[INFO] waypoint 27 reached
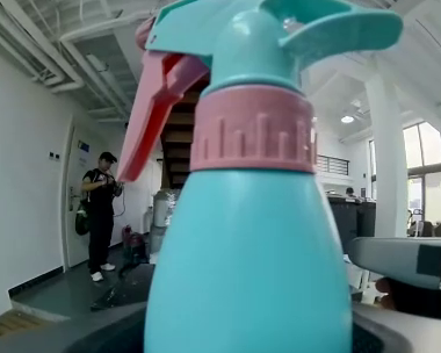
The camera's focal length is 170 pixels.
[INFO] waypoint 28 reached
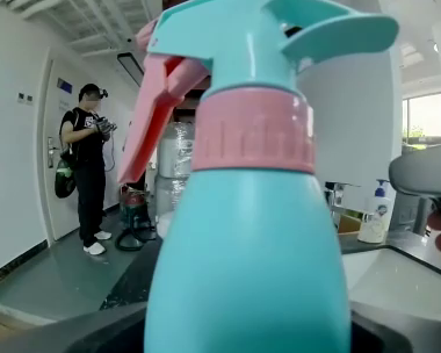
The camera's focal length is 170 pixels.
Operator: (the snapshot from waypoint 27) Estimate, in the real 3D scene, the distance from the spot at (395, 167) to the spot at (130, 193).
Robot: 4.70 metres
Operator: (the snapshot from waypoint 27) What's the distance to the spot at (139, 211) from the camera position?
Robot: 4.49 metres
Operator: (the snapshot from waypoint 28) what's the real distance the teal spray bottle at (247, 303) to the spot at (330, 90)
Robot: 1.68 metres
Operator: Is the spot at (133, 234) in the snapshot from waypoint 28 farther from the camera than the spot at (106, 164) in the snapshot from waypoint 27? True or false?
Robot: false
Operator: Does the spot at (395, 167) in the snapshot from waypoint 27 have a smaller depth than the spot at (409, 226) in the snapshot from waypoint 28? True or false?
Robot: false
